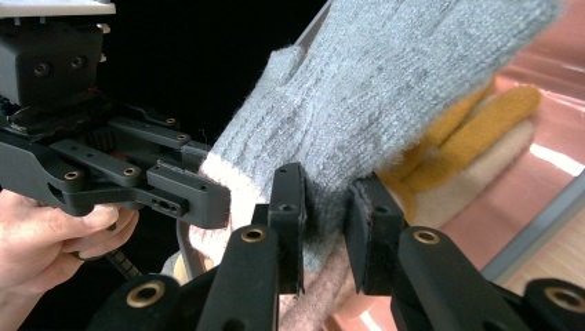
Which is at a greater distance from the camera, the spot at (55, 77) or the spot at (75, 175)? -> The spot at (55, 77).
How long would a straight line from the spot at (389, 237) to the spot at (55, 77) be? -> 18.5 cm.
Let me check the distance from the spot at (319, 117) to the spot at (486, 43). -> 5.5 cm.
